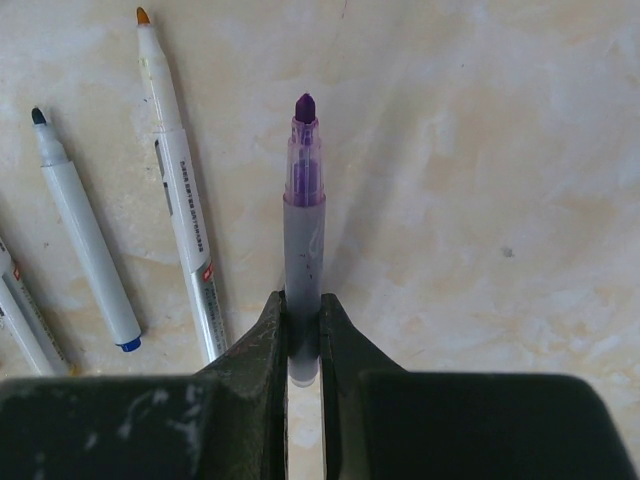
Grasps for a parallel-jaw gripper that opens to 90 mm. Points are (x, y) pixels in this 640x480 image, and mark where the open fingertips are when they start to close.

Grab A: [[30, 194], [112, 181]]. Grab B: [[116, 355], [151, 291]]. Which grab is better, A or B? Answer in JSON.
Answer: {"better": "A", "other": "slips"}

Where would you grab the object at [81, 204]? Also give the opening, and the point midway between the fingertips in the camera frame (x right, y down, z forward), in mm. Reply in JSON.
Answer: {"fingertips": [[46, 247], [137, 230]], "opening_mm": 32, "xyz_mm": [-79, -1, 135]}

